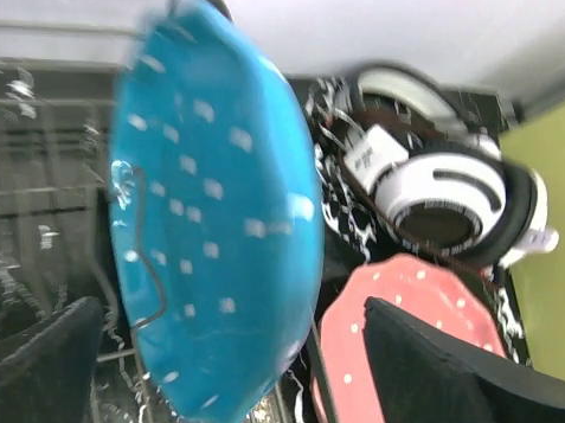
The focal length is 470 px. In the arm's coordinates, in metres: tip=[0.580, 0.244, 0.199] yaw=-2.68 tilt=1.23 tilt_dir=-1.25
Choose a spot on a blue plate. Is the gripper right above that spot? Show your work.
Blue plate: pixel (216, 220)
Going straight down, the gripper lands at: (158, 350)
Gap right in the image: about 0.004 m
Gap up in the image: about 0.042 m
Image right, in the arm's axes = (cos(yaw), sin(yaw)) = (cos(-2.68), sin(-2.68)) = (-0.895, -0.445)
Image up, in the arm's axes = (-sin(yaw), cos(yaw)) = (0.445, -0.895)
Move = gap right * image right + gap up * image up = 0.004 * (-0.895, -0.445) + 0.042 * (0.445, -0.895) = (0.015, -0.039) m
New position = tip + move = (0.580, 0.244) + (0.015, -0.039) = (0.595, 0.205) m
Distance to move = sqrt(0.015^2 + (-0.039)^2) = 0.042 m
Lined up (within 0.02 m)? 0.042 >= 0.02, so no
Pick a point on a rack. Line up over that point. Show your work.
Rack: pixel (13, 211)
Going straight down, the gripper lands at: (158, 350)
Gap right in the image: about -0.088 m
Gap up in the image: about 0.091 m
Image right, in the arm's axes = (cos(yaw), sin(yaw)) = (cos(-2.68), sin(-2.68)) = (-0.895, -0.445)
Image up, in the arm's axes = (-sin(yaw), cos(yaw)) = (0.445, -0.895)
Move = gap right * image right + gap up * image up = -0.088 * (-0.895, -0.445) + 0.091 * (0.445, -0.895) = (0.119, -0.042) m
New position = tip + move = (0.580, 0.244) + (0.119, -0.042) = (0.699, 0.202) m
Distance to move = sqrt(0.119^2 + (-0.042)^2) = 0.126 m
Lined up before the move (within 0.02 m)? 0.126 >= 0.02, so no
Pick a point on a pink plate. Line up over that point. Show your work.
Pink plate: pixel (427, 290)
Going straight down, the gripper lands at: (158, 350)
Gap right in the image: about 0.241 m
Gap up in the image: about 0.064 m
Image right, in the arm's axes = (cos(yaw), sin(yaw)) = (cos(-2.68), sin(-2.68)) = (-0.895, -0.445)
Image up, in the arm's axes = (-sin(yaw), cos(yaw)) = (0.445, -0.895)
Move = gap right * image right + gap up * image up = 0.241 * (-0.895, -0.445) + 0.064 * (0.445, -0.895) = (-0.187, -0.165) m
New position = tip + move = (0.580, 0.244) + (-0.187, -0.165) = (0.393, 0.079) m
Distance to move = sqrt((-0.187)^2 + (-0.165)^2) = 0.249 m
Lined up before the move (within 0.02 m)? 0.249 >= 0.02, so no
